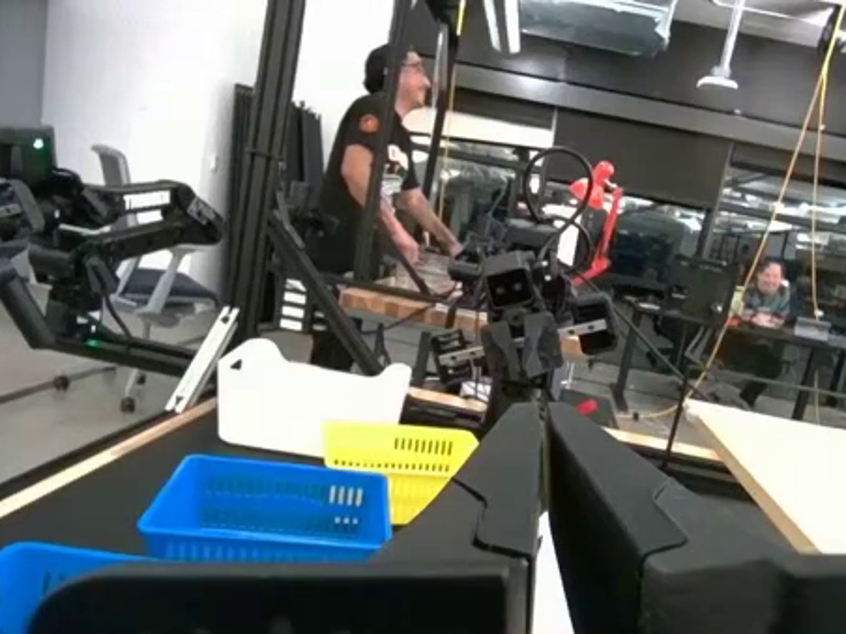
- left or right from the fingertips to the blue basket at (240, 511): left
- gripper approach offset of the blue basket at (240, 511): 11.2 inches
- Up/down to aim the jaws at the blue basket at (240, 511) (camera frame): down
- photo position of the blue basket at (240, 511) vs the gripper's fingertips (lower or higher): lower
